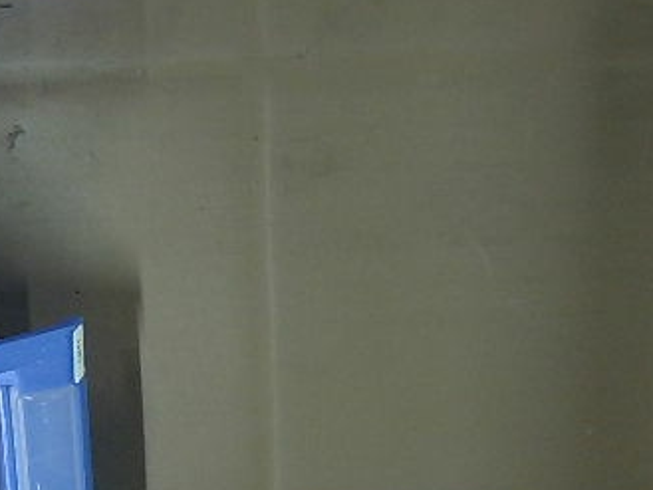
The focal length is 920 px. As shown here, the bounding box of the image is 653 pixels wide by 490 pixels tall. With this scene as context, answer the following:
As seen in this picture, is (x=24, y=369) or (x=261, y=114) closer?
(x=24, y=369)

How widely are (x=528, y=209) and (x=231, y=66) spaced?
0.163 metres

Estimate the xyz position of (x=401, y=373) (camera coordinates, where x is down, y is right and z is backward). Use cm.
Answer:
(6.6, 3.8, -47.5)

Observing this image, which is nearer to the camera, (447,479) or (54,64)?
(54,64)

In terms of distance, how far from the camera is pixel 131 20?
0.428 meters

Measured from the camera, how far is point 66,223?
44.6cm

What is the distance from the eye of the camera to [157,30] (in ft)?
1.409

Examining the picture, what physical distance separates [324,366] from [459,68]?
16.3cm

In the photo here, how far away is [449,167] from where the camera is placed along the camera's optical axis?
1.491 ft

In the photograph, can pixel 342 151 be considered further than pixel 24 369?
Yes

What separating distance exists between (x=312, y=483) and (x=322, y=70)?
21.4 cm

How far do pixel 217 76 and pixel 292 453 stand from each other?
0.648ft

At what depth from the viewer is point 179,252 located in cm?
45.3

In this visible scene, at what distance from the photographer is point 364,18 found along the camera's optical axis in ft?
1.430

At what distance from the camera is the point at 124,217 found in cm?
44.7

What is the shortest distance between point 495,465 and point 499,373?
50mm

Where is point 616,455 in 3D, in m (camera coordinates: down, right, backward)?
(0.110, 0.151, -0.494)

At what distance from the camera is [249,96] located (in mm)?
439

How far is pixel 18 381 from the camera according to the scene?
0.392 metres

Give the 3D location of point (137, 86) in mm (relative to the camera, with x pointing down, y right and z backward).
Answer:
(-76, -90, -434)

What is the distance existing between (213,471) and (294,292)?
0.345 ft
